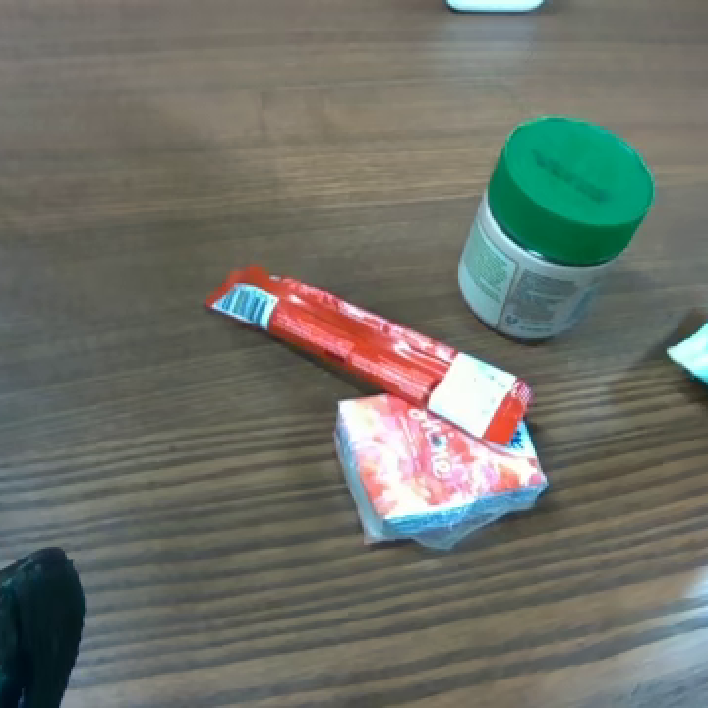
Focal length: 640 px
1. How far should the fingers shift up or down, in the wrist frame, to be in line with the green-lidded jar, in cm?
up by 1.5 cm
2. Does the red-and-white packet located at x=443, y=380 appear on the right-hand side relative to the gripper? Return a boolean.
true
3. Tell me the sideways distance I'd have to cover to line up with the green-lidded jar. (in cm)
right by 6.0 cm
